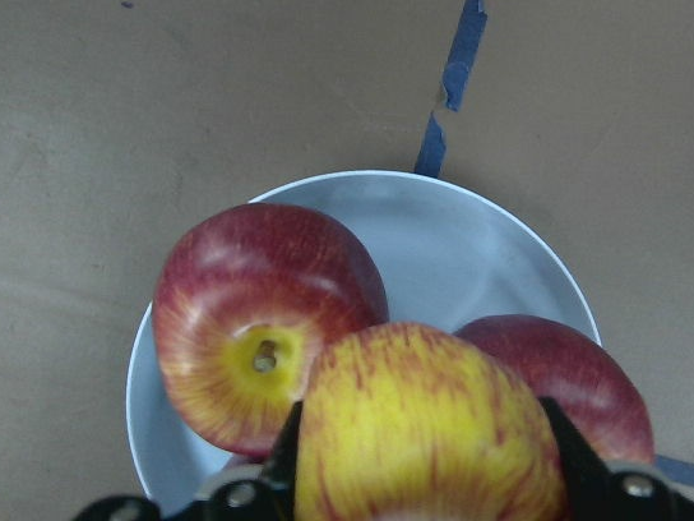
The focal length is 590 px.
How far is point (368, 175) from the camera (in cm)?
21.3
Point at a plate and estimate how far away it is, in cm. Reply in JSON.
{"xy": [457, 259], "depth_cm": 22.7}
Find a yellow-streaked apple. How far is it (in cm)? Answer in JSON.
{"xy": [420, 430], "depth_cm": 10.7}
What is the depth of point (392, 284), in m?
0.232
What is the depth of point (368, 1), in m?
0.224
